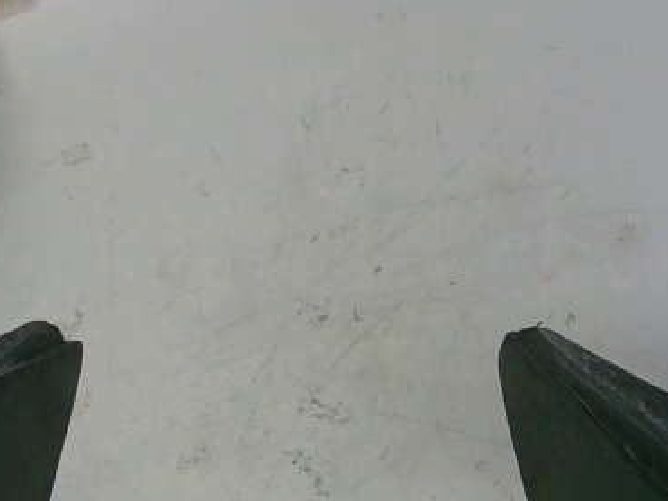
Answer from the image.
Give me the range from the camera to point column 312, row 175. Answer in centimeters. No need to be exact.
48 cm

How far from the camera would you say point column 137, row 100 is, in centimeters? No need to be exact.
56 cm

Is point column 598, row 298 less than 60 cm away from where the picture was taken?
Yep

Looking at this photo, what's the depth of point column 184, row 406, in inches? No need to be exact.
17 in

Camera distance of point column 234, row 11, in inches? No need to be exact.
23 in

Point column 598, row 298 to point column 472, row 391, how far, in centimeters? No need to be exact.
8 cm

